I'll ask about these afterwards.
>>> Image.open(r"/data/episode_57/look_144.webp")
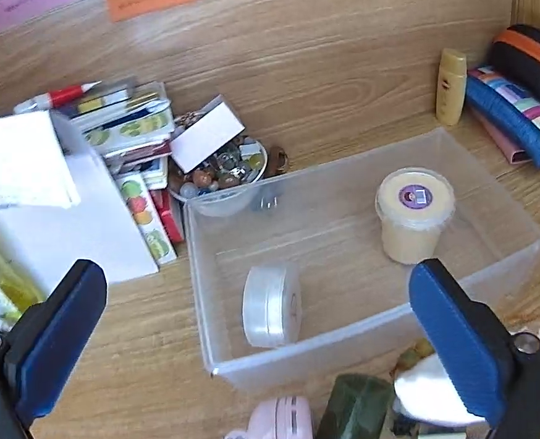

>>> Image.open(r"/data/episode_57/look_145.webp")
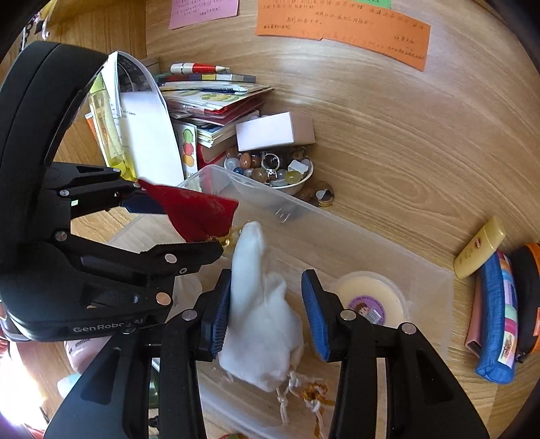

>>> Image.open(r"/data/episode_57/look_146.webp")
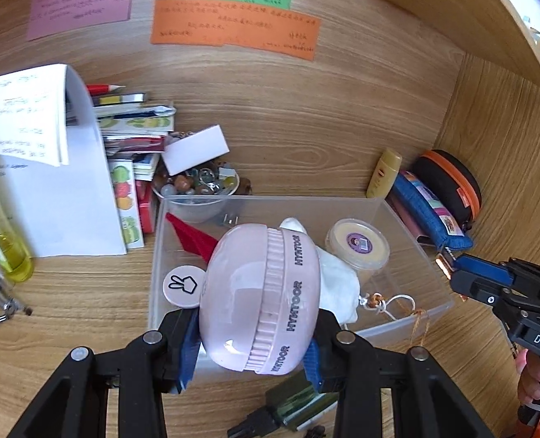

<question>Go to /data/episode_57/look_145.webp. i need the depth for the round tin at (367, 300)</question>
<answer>around 12.1 cm</answer>
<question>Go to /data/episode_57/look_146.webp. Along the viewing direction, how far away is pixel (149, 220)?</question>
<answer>around 25.6 cm</answer>
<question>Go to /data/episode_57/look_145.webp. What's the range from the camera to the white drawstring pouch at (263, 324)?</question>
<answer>around 9.6 cm</answer>
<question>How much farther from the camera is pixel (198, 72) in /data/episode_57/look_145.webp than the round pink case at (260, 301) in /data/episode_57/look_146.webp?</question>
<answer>15.0 cm</answer>
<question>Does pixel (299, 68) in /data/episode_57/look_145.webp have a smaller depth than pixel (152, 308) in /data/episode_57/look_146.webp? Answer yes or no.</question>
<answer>no</answer>
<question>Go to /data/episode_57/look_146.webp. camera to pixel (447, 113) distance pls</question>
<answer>around 39.0 cm</answer>
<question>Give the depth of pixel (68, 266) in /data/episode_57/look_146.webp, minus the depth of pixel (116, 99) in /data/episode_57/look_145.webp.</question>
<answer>8.8 cm</answer>
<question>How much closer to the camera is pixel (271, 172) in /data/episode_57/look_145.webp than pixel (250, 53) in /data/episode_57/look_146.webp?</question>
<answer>4.4 cm</answer>
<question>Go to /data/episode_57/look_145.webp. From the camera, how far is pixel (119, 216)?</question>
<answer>around 25.1 cm</answer>
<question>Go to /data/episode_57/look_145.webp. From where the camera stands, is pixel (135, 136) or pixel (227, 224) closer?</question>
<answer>pixel (227, 224)</answer>
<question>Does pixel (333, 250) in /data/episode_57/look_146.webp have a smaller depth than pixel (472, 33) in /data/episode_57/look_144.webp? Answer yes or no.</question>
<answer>yes</answer>
